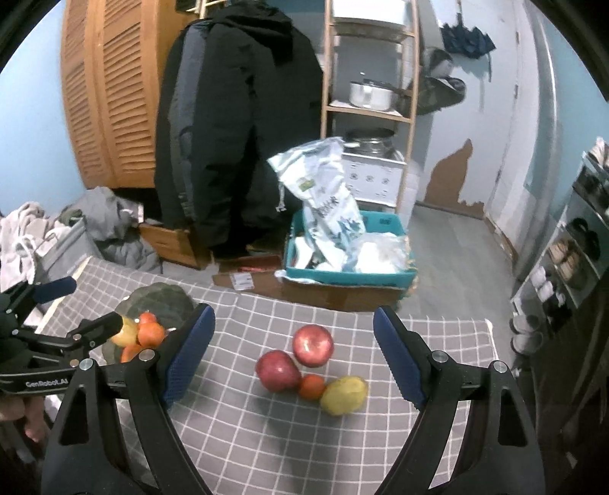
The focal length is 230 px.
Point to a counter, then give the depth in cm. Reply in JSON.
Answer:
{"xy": [236, 438], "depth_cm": 26.7}

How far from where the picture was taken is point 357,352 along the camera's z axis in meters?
0.395

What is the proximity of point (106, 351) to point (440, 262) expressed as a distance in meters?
1.412

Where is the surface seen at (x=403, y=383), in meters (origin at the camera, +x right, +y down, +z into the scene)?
(0.042, 0.053, 0.072)

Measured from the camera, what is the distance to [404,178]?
696 mm

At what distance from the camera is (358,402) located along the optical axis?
287 mm

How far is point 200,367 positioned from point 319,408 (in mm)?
216

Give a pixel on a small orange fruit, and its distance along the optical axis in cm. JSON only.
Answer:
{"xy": [312, 387], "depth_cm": 31.9}

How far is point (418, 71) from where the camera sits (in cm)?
50.0

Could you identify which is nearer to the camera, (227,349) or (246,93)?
(227,349)

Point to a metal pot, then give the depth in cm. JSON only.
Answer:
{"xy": [367, 94], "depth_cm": 60.6}

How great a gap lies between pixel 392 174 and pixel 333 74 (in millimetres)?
520

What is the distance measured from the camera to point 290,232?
675mm

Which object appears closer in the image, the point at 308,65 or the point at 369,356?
the point at 369,356

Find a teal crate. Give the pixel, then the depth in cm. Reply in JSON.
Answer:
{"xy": [347, 277], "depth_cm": 57.3}

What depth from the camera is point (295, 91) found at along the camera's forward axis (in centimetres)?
60.8

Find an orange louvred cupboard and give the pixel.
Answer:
(114, 103)

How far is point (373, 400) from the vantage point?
0.325 metres

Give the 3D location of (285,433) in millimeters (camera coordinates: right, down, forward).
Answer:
(-14, 295, 285)

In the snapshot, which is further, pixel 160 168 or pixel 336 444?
pixel 160 168

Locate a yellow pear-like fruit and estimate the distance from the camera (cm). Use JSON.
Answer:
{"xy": [345, 395], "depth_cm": 29.1}

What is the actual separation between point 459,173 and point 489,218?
18.53 inches

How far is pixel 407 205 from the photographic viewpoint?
1090 mm
